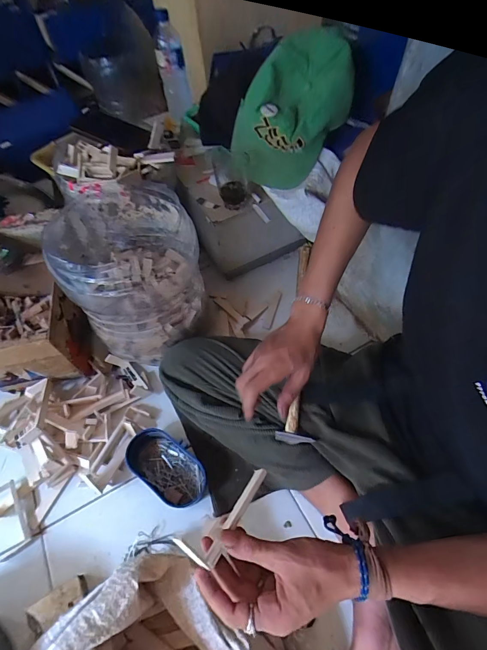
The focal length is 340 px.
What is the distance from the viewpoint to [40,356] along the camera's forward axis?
602 millimetres

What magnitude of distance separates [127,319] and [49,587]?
438 millimetres

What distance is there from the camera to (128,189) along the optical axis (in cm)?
62.1

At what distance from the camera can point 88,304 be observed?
53.6cm

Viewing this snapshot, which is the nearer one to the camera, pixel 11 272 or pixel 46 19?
pixel 11 272

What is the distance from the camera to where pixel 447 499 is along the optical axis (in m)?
0.385

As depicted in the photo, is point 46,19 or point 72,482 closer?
point 72,482

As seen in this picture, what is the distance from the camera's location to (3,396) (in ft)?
2.257

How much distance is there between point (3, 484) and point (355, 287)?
30.33 inches

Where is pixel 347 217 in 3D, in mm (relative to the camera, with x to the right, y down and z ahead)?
(137, -142, 443)

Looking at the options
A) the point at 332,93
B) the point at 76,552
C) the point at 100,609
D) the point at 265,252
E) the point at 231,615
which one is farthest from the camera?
the point at 265,252

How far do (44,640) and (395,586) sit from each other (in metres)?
0.450

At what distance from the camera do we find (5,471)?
608mm

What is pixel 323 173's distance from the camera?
0.693 m

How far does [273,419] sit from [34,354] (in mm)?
434

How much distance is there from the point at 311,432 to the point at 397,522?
6.43 inches

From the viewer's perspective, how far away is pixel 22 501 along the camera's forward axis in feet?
1.966

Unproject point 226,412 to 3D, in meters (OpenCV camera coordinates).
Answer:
(-0.028, 0.147, 0.564)

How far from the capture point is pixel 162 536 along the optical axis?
56.1 cm

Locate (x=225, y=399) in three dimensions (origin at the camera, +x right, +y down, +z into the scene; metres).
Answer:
(-0.031, 0.126, 0.569)

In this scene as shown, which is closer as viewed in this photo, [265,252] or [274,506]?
[274,506]

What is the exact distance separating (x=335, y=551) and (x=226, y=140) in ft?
2.872

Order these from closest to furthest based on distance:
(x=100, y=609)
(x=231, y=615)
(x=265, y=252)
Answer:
(x=231, y=615) < (x=100, y=609) < (x=265, y=252)
